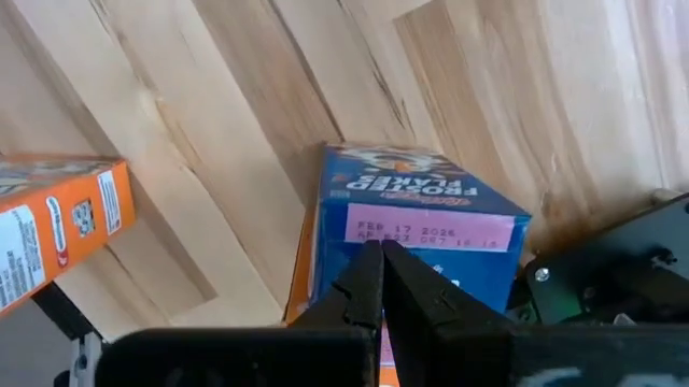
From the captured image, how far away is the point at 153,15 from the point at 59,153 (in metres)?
0.105

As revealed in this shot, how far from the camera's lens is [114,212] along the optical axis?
20.6 centimetres

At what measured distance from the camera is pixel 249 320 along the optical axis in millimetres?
261

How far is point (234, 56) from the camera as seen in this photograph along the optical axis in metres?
0.206

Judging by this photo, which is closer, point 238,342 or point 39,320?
point 238,342

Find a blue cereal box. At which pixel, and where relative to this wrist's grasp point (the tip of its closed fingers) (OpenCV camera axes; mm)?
(415, 215), offset (9, -12, 0)

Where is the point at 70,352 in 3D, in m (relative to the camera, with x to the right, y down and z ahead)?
(-0.210, 0.119, 0.259)

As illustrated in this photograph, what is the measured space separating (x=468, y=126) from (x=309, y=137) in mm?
103

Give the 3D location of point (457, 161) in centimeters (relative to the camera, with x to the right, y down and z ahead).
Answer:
(7.0, -2.1, 23.3)

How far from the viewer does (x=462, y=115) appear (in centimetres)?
22.4

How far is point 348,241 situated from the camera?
11.0cm

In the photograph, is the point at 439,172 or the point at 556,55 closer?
the point at 439,172

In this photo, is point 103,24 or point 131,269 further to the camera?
point 131,269

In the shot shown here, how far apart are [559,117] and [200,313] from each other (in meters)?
0.285

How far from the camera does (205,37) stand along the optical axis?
0.202 m

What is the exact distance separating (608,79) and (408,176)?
0.563 feet

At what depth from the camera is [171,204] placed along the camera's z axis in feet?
0.758

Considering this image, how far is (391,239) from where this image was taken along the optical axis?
4.36 inches
